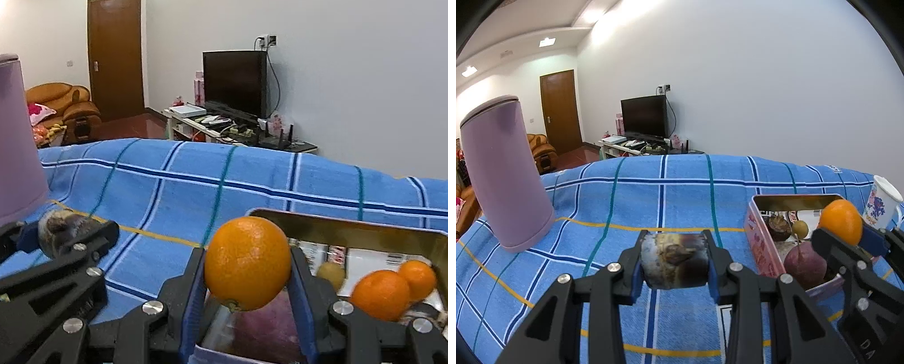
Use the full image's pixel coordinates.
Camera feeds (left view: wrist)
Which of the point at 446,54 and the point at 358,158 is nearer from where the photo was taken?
the point at 446,54

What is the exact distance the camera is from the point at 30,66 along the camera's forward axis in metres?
3.084

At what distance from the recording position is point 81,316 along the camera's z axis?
93 millimetres

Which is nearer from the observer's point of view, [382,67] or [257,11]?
[382,67]

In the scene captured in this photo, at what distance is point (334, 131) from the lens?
4.611 feet

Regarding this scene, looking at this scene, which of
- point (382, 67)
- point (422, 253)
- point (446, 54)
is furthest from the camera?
point (382, 67)

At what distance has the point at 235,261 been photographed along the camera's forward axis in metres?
0.098

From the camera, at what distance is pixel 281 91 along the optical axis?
168.7 centimetres

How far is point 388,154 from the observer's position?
45.27 inches

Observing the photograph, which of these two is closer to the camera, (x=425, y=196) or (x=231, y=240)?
(x=231, y=240)

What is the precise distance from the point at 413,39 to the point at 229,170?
1.161m

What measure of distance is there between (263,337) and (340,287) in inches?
3.92

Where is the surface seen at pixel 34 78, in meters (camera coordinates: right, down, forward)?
(-2.921, -1.572, 3.195)

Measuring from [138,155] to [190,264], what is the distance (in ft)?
0.936

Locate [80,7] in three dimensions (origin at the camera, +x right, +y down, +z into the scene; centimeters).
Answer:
(-228.9, -268.7, 316.9)

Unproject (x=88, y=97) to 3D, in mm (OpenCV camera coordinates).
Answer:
(-1922, -1181, 3374)

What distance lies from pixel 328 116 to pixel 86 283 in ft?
4.971

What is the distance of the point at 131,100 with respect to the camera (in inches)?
165.86

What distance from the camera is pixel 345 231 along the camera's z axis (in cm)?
23.0

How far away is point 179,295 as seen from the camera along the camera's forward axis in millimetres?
87

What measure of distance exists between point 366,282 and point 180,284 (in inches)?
5.79

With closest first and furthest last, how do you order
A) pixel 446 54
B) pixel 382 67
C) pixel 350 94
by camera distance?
pixel 446 54 → pixel 382 67 → pixel 350 94

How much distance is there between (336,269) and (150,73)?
4.360m
